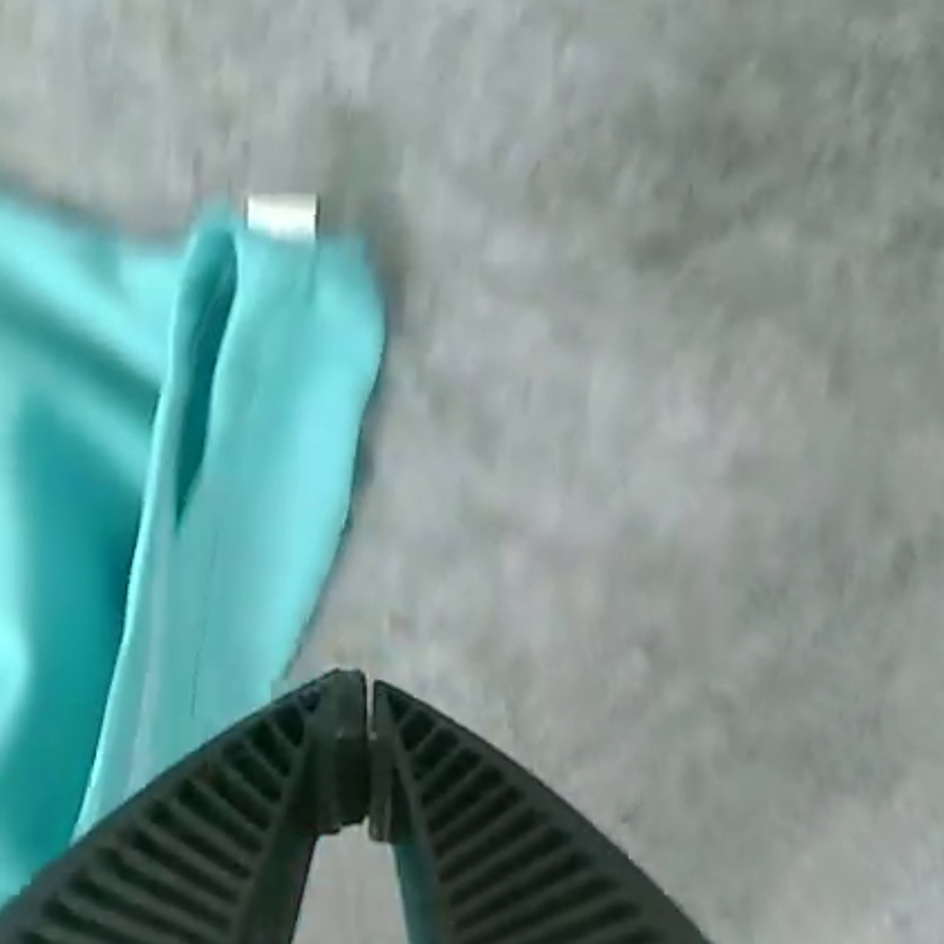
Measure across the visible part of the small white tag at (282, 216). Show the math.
Real size ≈ 1.4 cm
Opposite edges: (247, 216), (316, 216)
Size in the image = 316 − 247 = 69 px
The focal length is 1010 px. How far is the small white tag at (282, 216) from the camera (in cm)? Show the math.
Distance from the camera = focal length × real size / size in the image = 1010 × 1.4 / 69 = 20.5 cm
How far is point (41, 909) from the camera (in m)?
0.085
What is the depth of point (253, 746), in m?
0.112
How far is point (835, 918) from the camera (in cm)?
25.5
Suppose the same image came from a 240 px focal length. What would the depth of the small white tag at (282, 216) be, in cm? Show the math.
Distance from the camera = focal length × real size / size in the image = 240 × 1.4 / 69 = 4.9 cm
